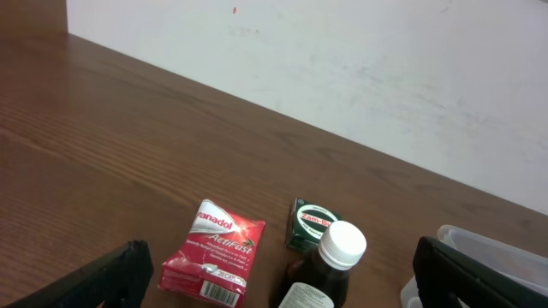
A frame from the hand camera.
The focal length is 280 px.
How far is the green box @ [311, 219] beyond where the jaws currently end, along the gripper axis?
19.3 cm
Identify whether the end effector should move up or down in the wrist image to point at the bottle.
down
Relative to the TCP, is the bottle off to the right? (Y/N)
Y
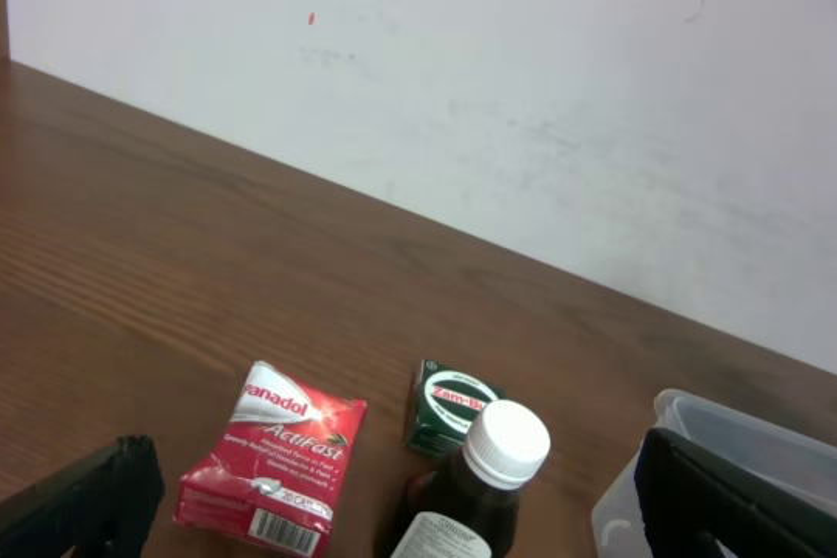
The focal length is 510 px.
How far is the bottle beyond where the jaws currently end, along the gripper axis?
7.3 cm
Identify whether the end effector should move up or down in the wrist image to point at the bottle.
down
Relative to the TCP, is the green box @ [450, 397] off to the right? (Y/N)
Y
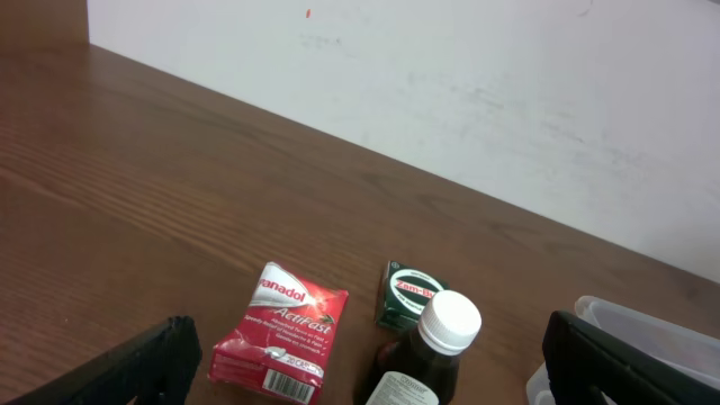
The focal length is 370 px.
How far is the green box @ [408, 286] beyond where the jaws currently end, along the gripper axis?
19.7 cm
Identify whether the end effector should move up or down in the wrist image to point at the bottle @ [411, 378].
down
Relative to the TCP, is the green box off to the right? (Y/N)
Y
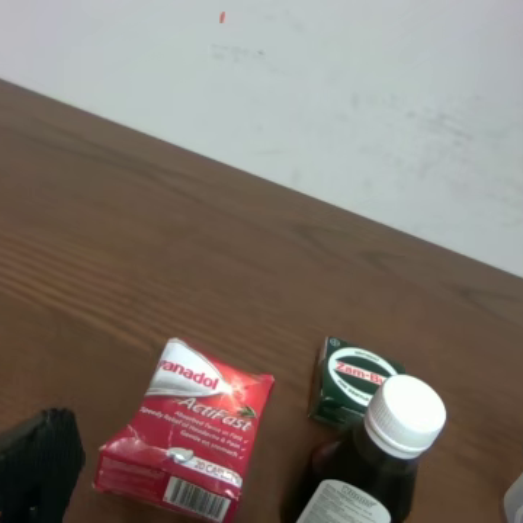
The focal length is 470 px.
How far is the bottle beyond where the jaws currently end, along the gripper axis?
7.1 cm
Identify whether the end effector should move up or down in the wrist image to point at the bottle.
down
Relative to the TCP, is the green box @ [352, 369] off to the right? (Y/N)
Y
